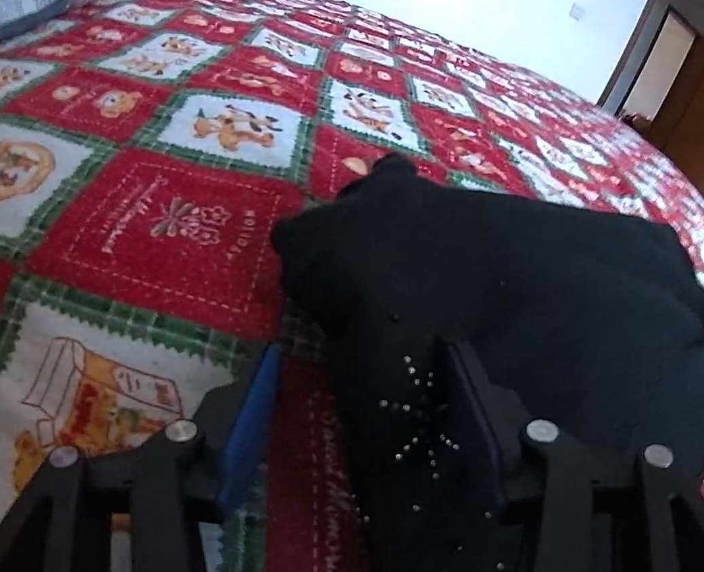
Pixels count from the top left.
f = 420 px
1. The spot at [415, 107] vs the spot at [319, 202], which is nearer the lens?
The spot at [319, 202].
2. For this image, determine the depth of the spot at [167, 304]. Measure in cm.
12.5 centimetres.
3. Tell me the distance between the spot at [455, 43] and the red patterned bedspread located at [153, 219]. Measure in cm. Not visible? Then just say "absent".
120.0 centimetres.
